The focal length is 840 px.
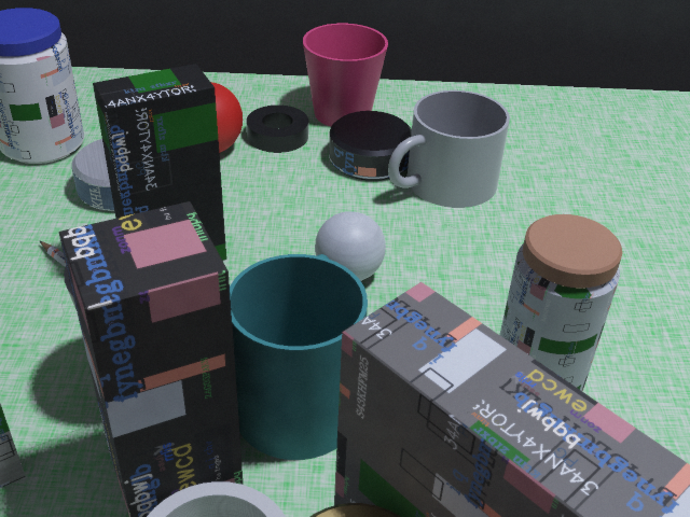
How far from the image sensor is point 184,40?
1.10 m

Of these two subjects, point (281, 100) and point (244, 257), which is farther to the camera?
point (281, 100)

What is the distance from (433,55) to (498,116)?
32.4 cm

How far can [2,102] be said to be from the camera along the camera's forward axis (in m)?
0.79

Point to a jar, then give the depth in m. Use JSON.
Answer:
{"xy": [562, 293], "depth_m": 0.533}

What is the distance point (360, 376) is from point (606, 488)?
121 mm

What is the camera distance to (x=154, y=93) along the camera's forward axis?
2.024 ft

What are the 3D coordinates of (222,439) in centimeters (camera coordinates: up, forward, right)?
(-11.1, 51.5, -7.5)

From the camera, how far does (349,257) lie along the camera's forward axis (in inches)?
26.78

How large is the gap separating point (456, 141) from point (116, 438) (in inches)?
16.60

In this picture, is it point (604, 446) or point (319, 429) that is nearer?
point (604, 446)

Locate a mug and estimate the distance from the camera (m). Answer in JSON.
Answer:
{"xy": [287, 376], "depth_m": 0.522}

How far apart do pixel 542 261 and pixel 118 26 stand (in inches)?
29.98

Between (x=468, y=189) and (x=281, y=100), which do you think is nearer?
(x=468, y=189)

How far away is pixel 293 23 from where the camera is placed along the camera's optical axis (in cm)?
108.3

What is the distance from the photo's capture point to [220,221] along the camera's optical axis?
2.319 ft

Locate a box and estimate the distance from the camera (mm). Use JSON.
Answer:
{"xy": [159, 350], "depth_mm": 447}

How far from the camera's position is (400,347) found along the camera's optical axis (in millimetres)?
385

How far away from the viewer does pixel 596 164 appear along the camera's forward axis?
0.88 meters

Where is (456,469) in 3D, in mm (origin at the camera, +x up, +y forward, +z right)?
(-93, 370, 49)
